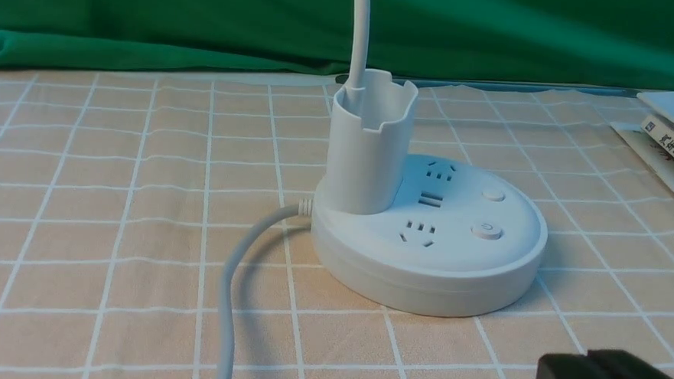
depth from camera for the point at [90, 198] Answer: The camera is 41.4 centimetres from the point at [90, 198].
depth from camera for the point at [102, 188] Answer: The camera is 42.4 centimetres from the point at [102, 188].
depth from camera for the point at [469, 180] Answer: The camera is 42.0 centimetres from the point at [469, 180].
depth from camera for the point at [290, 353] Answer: The camera is 32.2 centimetres from the point at [290, 353].
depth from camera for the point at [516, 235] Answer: The camera is 37.4 centimetres from the point at [516, 235].
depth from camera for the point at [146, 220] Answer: The camera is 40.0 centimetres from the point at [146, 220].
